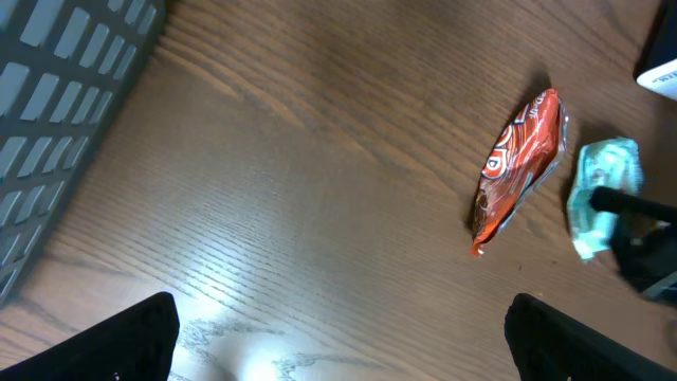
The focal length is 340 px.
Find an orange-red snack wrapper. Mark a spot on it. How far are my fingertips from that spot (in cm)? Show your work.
Where the fingertips would meet: at (337, 313), depth ≈ 9.5 cm
Orange-red snack wrapper: at (530, 148), depth ≈ 31.3 cm
Ahead = object depth - fingertip depth = 31.3 - 9.5 = 21.8 cm
Right of the fingertips ≈ 17.4 cm
Down from the fingertips ≈ -7.3 cm
Total distance = √(ahead² + right² + down²) = √(21.8² + 17.4² + (-7.3)²) = 28.8 cm
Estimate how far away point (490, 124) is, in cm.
33.2
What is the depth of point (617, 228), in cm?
29.1
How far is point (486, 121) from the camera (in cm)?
33.1
